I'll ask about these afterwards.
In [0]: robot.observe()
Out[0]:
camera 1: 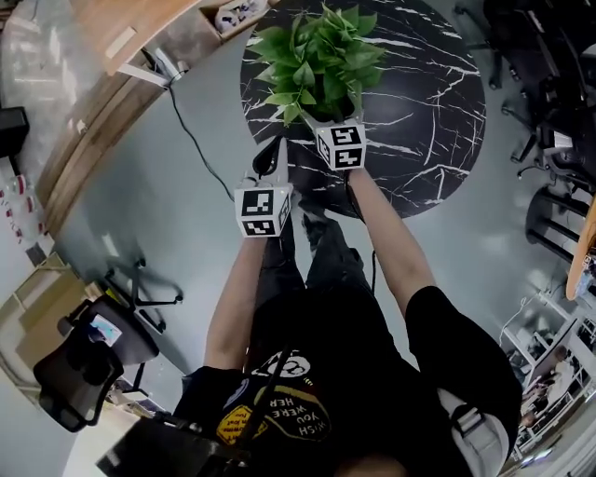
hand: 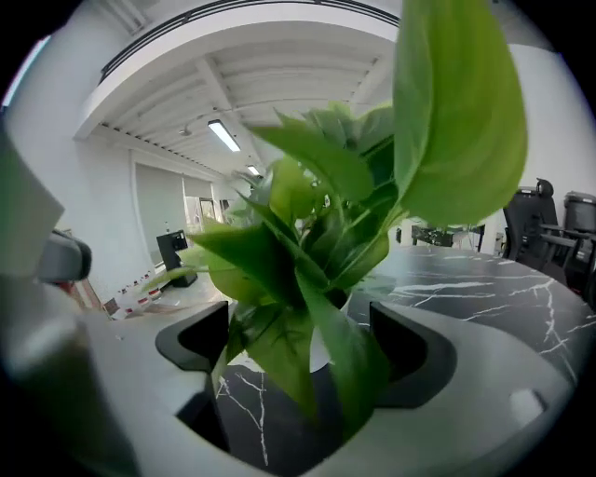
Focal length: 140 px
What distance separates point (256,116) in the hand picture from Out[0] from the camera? 2.00 m.
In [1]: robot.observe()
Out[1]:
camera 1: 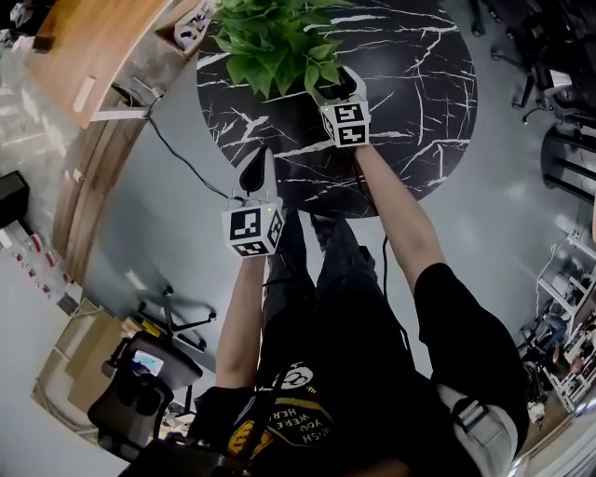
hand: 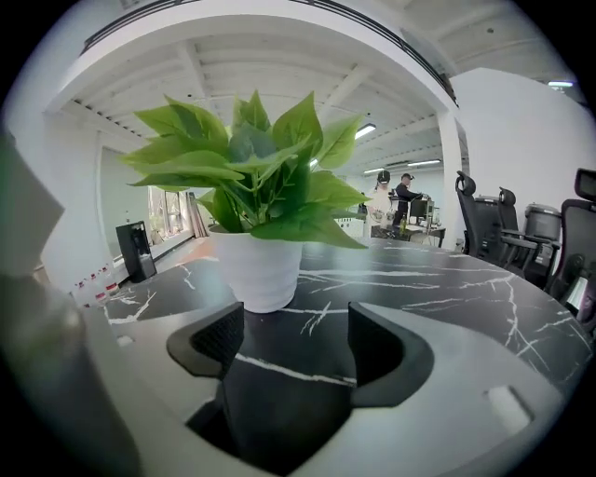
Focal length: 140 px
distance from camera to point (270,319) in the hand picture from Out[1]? 0.14 m.
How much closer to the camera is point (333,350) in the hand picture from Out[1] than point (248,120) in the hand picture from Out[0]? 1.98 m.
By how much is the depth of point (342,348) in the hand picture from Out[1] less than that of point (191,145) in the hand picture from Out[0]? 2.28 m.
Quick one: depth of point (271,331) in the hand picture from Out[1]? 0.12 m.
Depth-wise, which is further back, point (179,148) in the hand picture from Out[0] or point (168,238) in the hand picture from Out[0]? Point (179,148) in the hand picture from Out[0].
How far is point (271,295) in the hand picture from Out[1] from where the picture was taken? 0.15 m.
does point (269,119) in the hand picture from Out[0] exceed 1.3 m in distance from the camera Yes.
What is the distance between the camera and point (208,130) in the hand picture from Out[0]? 2.05 m.
